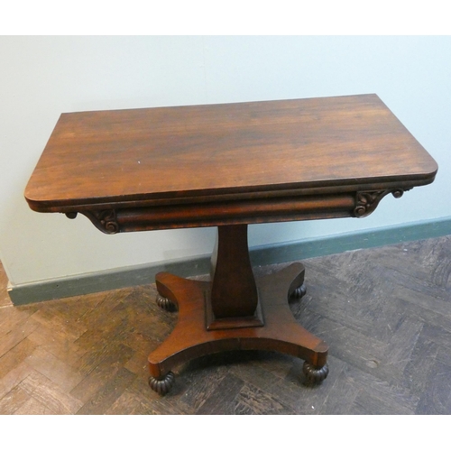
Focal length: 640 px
Input: i need the depth for the carved scroll detail at [372, 200]
In meters, please.
Output: 1.42 metres
Input: how far away is the rectangular table top from the camera in this shot
In meters, please.
Output: 1.47 metres
Input: Need the carved scroll detail at [372, 200]'s length. In meters, please.
Output: 0.12 metres
